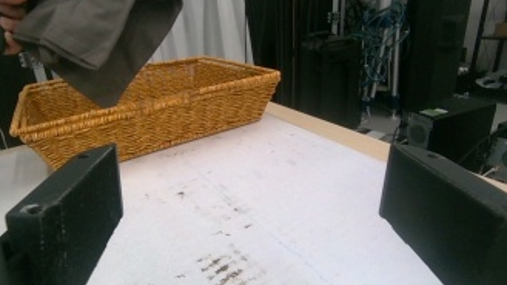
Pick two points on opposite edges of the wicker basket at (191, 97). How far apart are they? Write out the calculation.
Physical size: about 39.3 cm
Edge pixels: (11, 133), (275, 87)
Size in pixels = sqrt((275 - 11)^2 + (133 - 87)^2) = 268 px
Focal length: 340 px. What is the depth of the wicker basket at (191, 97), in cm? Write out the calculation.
Distance from the camera = focal length * physical size / size in pixels = 340 * 39.3 / 268 = 49.9 cm
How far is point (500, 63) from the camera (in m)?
2.545
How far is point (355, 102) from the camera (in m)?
2.164
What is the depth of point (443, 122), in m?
1.404
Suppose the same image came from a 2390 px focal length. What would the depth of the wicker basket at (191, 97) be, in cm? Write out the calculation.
Distance from the camera = focal length * physical size / size in pixels = 2390 * 39.3 / 268 = 350.5 cm
